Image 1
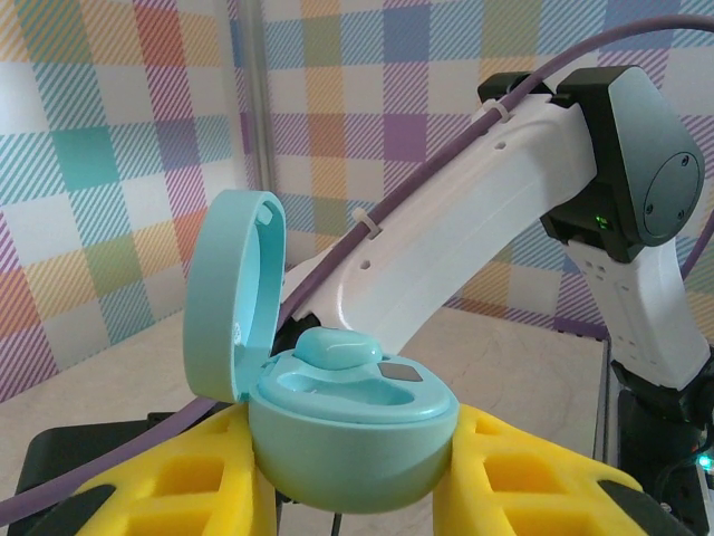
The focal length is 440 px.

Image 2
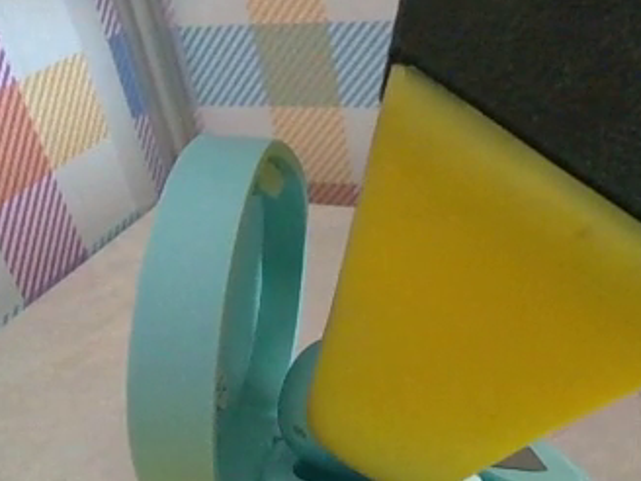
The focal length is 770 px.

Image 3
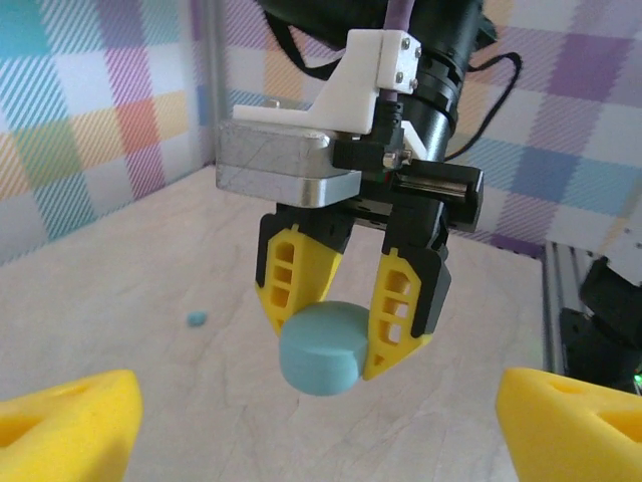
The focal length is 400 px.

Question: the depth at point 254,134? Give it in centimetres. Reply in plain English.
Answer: The range from the camera to point 254,134 is 12.2cm.

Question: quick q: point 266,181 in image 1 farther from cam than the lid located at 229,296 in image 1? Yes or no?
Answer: yes

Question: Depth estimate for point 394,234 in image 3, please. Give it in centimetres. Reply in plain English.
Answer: The distance between the lens and point 394,234 in image 3 is 16.6cm.

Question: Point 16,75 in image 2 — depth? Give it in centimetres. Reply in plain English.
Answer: The distance between the lens and point 16,75 in image 2 is 72.6cm.

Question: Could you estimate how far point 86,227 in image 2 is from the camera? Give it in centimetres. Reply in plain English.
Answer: In camera coordinates, point 86,227 in image 2 has a depth of 81.0cm.

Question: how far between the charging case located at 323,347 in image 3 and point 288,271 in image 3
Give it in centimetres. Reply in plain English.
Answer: Between the charging case located at 323,347 in image 3 and point 288,271 in image 3, the distance is 4.7cm.

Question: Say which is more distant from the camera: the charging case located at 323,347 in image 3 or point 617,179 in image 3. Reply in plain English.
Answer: Of the charging case located at 323,347 in image 3 and point 617,179 in image 3, the one farther from the camera is point 617,179 in image 3.

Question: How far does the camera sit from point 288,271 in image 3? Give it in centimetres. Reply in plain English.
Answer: The range from the camera to point 288,271 in image 3 is 19.9cm.

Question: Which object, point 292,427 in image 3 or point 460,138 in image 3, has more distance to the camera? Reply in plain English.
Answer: Out of point 292,427 in image 3 and point 460,138 in image 3, the one further from the camera is point 460,138 in image 3.

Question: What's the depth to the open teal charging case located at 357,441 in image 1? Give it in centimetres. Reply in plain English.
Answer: Relative to the camera, the open teal charging case located at 357,441 in image 1 sits at a depth of 6.3cm.

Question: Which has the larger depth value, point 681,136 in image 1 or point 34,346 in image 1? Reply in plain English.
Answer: Between point 681,136 in image 1 and point 34,346 in image 1, the one lying at greater depth is point 34,346 in image 1.

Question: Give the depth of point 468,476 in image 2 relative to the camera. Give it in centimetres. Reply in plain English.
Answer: Point 468,476 in image 2 is at a depth of 7.0cm.

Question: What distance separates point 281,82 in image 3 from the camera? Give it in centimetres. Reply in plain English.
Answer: Point 281,82 in image 3 sits 81.7cm from the camera.

